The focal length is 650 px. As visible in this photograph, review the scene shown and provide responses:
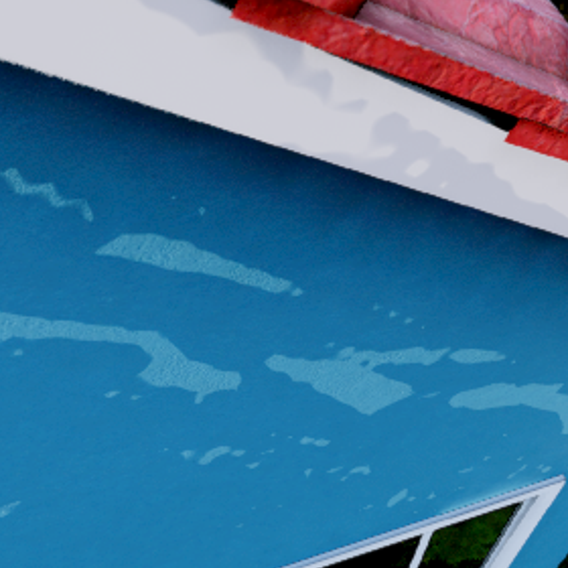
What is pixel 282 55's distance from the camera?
33.1 inches

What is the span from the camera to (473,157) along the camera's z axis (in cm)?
109

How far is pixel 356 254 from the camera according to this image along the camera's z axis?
1.58 meters

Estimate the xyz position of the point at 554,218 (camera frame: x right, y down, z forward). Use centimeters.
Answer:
(48, -11, 127)

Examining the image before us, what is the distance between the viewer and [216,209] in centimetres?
133

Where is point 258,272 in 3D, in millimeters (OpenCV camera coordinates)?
(-66, -20, 1492)

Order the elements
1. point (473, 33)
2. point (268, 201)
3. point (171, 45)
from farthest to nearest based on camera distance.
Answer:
point (268, 201)
point (473, 33)
point (171, 45)

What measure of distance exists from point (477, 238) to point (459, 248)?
5 cm

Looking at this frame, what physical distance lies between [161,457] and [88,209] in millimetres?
891

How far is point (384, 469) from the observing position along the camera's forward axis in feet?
7.86

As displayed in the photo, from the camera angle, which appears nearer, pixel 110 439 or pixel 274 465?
pixel 110 439

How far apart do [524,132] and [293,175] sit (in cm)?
44

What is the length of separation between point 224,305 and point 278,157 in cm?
38

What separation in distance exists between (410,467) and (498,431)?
0.35 metres

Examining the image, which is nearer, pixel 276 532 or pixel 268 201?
pixel 268 201

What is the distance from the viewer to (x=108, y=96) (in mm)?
1087

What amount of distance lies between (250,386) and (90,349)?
19.4 inches

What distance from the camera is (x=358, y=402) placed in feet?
6.62

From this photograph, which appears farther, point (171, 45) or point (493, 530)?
point (493, 530)

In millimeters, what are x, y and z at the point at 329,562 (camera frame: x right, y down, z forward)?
(185, 1206, 2746)

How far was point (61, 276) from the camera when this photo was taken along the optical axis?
128 centimetres

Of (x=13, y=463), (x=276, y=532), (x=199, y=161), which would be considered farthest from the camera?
(x=276, y=532)

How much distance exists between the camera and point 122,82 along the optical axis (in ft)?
2.54
